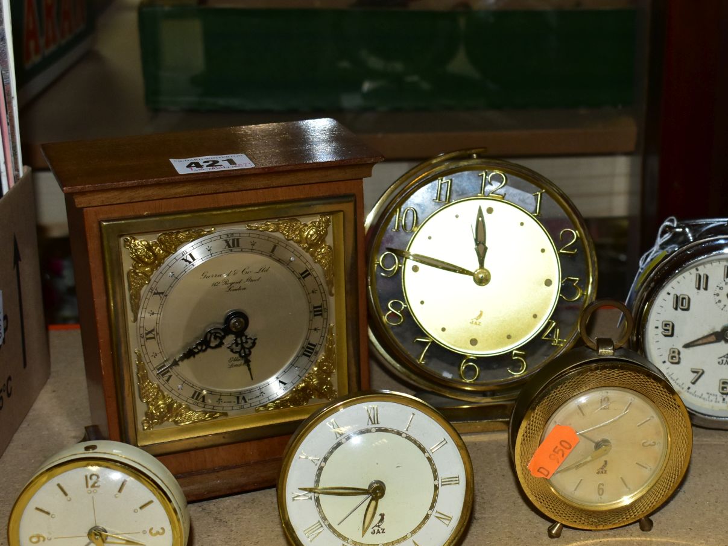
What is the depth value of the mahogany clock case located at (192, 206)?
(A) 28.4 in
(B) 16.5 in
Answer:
A
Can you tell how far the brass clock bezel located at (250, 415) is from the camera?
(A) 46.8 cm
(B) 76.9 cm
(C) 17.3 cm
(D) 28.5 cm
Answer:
B
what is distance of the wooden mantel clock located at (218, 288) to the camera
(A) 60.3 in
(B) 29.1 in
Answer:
B
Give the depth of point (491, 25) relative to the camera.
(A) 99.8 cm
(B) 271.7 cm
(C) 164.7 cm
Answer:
A
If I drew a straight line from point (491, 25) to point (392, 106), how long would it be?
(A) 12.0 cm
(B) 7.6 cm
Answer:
B
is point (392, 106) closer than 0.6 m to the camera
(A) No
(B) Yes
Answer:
A
